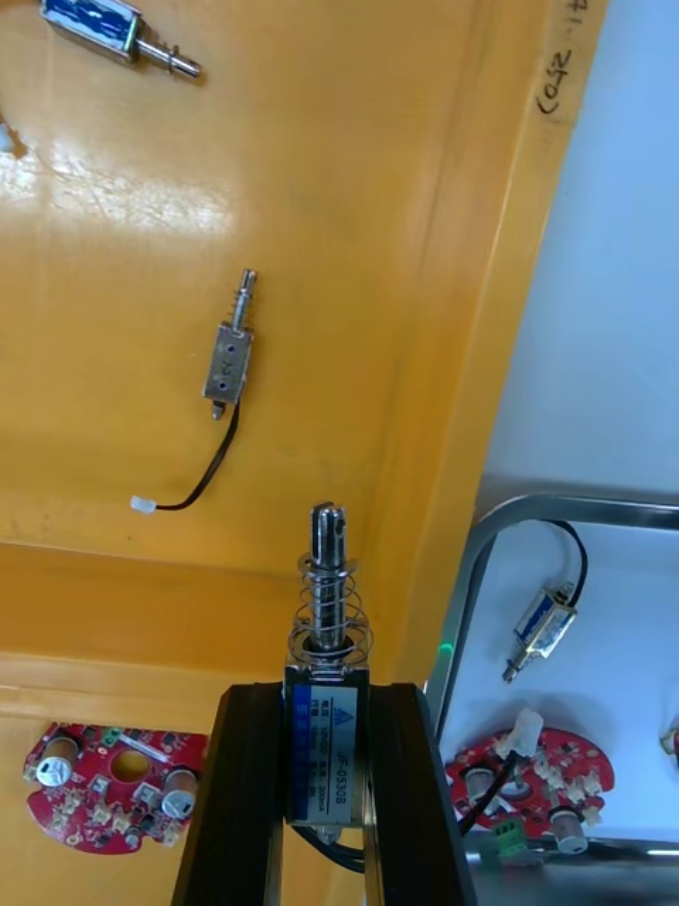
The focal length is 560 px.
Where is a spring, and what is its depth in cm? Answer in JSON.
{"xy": [326, 602], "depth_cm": 9.1}
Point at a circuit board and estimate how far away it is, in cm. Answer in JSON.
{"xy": [106, 797], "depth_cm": 28.6}
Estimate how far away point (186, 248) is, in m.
0.222
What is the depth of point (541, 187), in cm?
16.2
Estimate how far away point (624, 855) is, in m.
0.335
